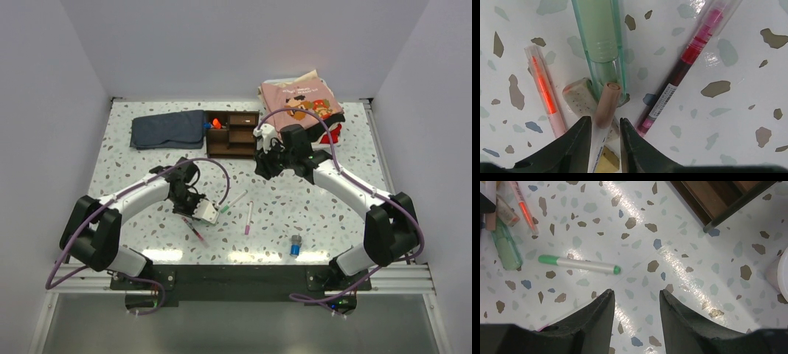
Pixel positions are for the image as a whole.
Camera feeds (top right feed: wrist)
the tan eraser near x=578, y=96 z distance from camera (inches)	6
line length the brown cap near x=607, y=99 to the pale green eraser near x=598, y=28 (inches)	2
